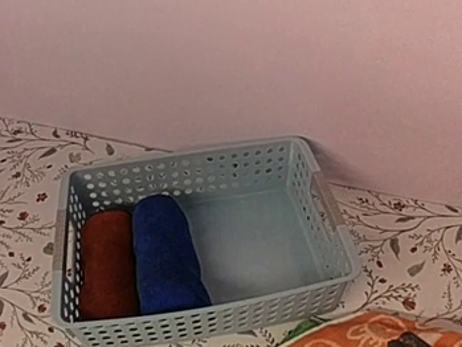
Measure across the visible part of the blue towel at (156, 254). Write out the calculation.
Actual size ~ 6.1 cm
Edge pixels: (135, 257), (193, 249)
Size in the image = sqrt((193 - 135)**2 + (257 - 249)**2) = 59 px
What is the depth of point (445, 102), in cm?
45.4
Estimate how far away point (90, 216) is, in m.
0.51
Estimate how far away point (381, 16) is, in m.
0.43
